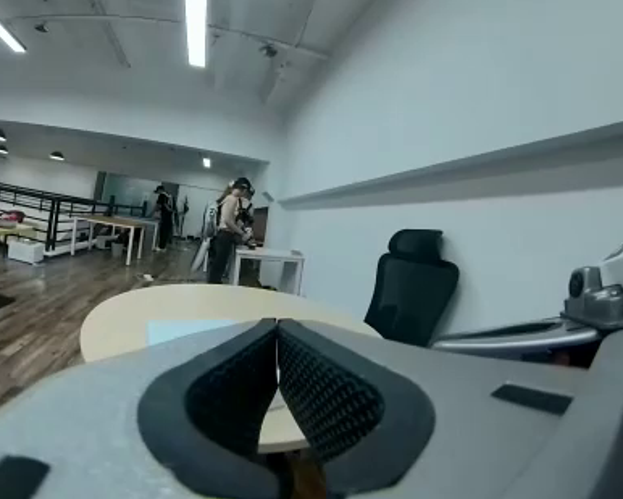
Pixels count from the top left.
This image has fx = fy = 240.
Q: Estimate how far the spot at [158, 283] lies from the spot at [162, 84] in the physical scene.
A: about 3.14 m
Q: Does the spot at [162, 84] lie farther from the camera than the spot at [443, 154]?
A: yes
Q: what depth is the spot at [234, 21] at
A: about 1.79 m
Q: I want to know how far the spot at [485, 199] is from the camera.
A: about 1.04 m
Q: Does the camera see the spot at [209, 36] at a greater distance than the spot at [134, 181]?
A: no
Q: I'd like the distance from the camera to the spot at [158, 283].
A: about 3.08 m
